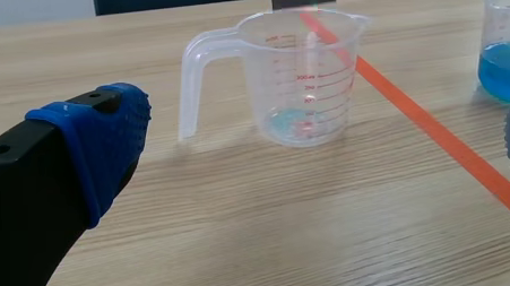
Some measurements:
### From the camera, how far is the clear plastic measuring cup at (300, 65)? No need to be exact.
~294mm

